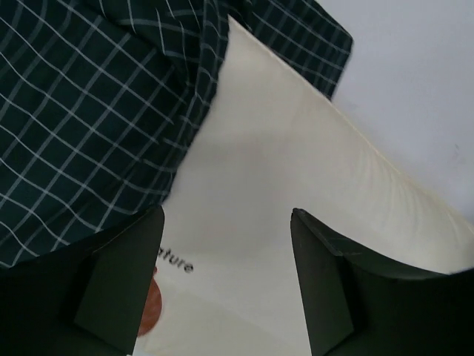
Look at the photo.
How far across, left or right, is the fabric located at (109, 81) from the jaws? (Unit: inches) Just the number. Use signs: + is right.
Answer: -2.9
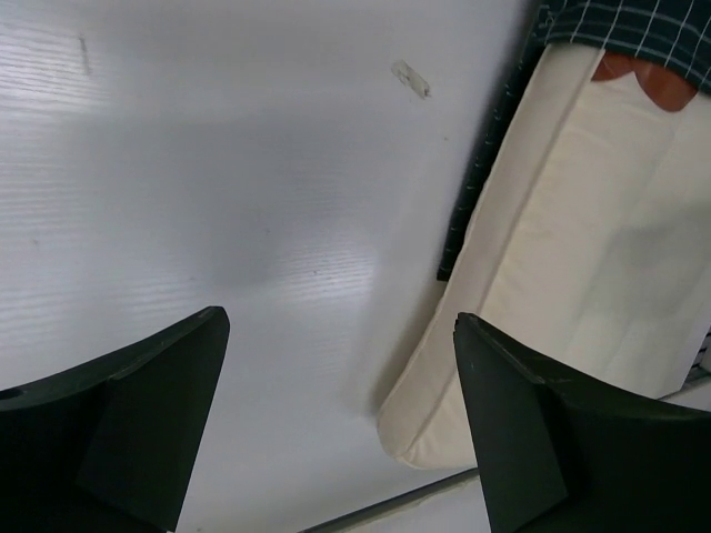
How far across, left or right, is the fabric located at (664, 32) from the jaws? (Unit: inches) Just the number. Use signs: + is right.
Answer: 6.6
